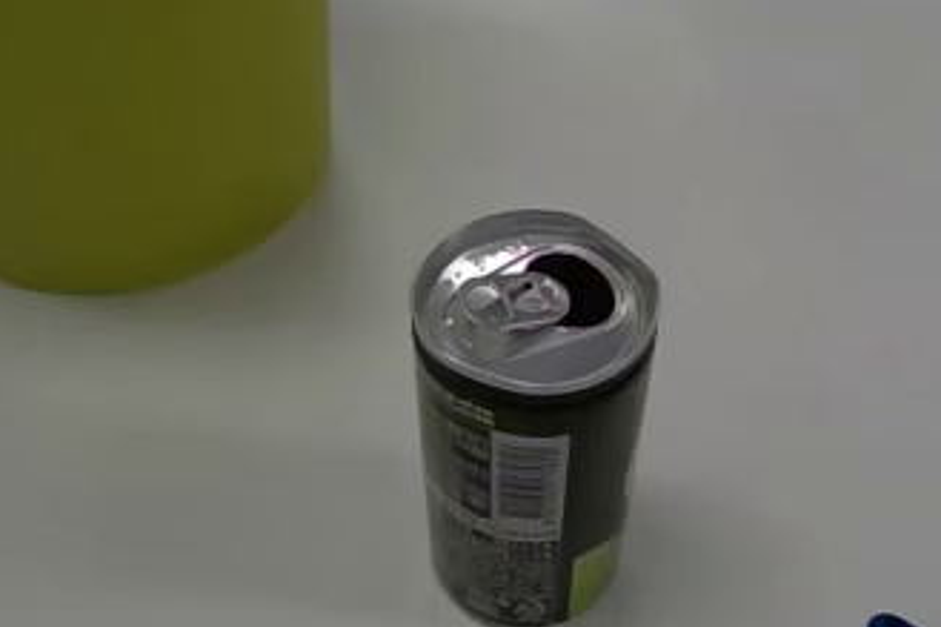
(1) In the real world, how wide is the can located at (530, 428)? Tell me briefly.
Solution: Edge to edge, the can located at (530, 428) spans 5 cm.
